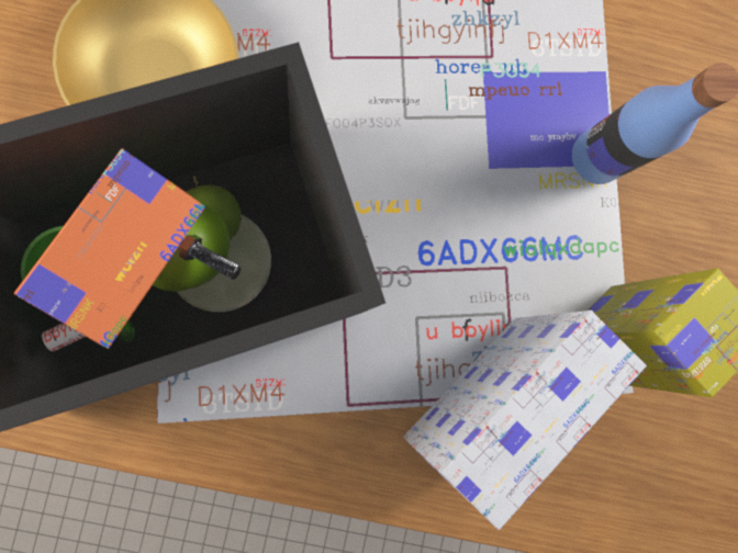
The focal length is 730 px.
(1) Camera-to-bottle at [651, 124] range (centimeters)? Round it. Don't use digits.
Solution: Sixty-two centimetres.
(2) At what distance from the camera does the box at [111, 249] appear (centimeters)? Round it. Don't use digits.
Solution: Forty-nine centimetres.
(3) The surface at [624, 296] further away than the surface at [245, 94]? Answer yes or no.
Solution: Yes.
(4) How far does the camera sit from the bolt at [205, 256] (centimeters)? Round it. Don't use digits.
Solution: Fifty-six centimetres.
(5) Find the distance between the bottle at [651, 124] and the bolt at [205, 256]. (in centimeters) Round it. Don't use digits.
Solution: Thirty-nine centimetres.
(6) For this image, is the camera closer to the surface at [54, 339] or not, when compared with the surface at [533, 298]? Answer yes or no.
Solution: Yes.
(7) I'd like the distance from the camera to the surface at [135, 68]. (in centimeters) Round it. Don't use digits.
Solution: Seventy-four centimetres.
